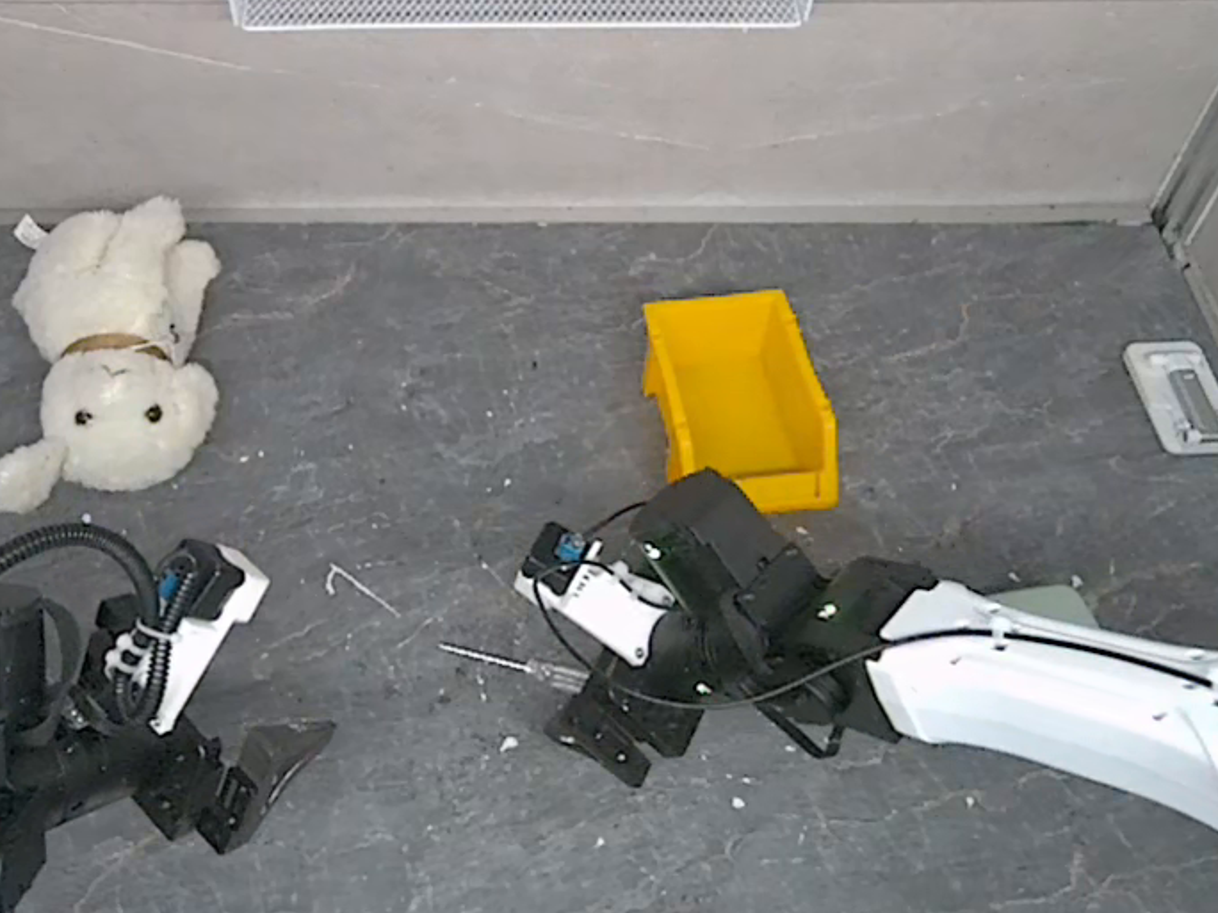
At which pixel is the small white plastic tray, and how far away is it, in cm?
(1174, 381), 109.9 cm
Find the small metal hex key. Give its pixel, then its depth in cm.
(364, 588), 98.8 cm
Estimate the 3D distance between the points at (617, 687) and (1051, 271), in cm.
68.2
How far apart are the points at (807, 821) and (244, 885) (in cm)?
37.8
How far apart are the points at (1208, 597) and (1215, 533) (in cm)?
6.1
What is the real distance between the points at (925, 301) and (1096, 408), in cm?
17.0
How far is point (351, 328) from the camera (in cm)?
115.6
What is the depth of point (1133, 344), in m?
1.134
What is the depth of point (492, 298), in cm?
117.4
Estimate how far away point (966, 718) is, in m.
0.589
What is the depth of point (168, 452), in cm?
101.3
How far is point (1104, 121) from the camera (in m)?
1.193
